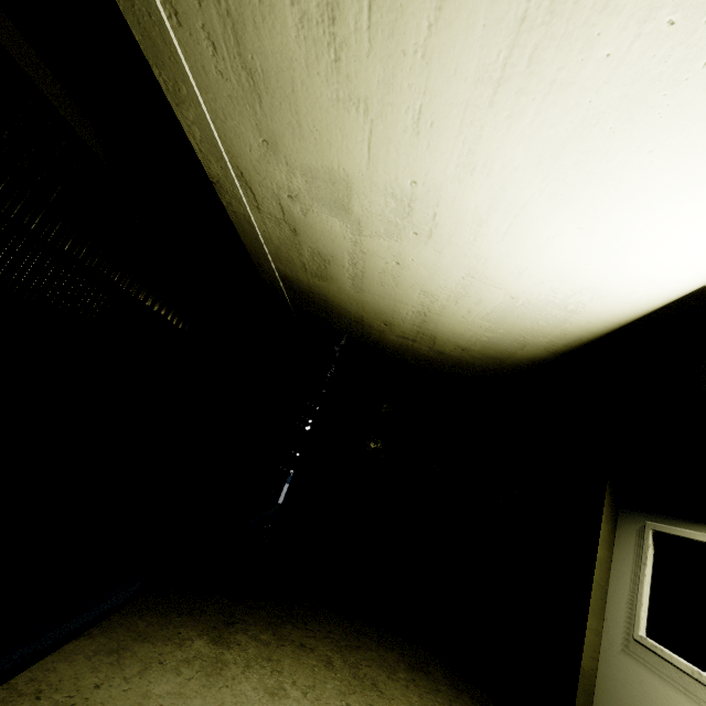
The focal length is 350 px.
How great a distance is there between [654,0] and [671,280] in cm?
167

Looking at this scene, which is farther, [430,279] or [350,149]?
[430,279]

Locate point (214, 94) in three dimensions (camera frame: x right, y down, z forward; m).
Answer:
(-0.85, -1.58, 2.16)

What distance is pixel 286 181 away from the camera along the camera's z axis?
2.67 metres

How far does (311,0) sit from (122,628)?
4.13 metres

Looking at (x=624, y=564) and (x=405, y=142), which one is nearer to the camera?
(x=405, y=142)

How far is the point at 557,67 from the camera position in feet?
4.73

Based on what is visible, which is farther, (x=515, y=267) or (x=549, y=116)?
(x=515, y=267)

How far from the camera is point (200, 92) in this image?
218cm

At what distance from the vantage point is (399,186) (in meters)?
2.33

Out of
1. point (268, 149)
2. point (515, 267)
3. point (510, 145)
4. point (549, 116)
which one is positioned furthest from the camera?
point (515, 267)

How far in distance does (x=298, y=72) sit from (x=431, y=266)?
5.58 feet

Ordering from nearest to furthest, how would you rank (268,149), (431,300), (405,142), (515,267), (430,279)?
(405,142)
(268,149)
(515,267)
(430,279)
(431,300)

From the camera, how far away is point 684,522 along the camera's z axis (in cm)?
236

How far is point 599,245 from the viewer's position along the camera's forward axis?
2.21 metres

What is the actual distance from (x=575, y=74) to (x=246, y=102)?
1735 mm

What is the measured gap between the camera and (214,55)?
1919mm

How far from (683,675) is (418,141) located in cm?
343

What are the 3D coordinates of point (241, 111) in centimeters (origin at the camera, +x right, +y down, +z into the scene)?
(-70, -151, 221)

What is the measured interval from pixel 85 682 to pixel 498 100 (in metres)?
3.93

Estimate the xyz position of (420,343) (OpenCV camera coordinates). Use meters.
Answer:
(0.92, -0.13, 4.81)

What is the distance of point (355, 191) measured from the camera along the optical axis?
8.25 feet

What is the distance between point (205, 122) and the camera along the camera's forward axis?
239 centimetres
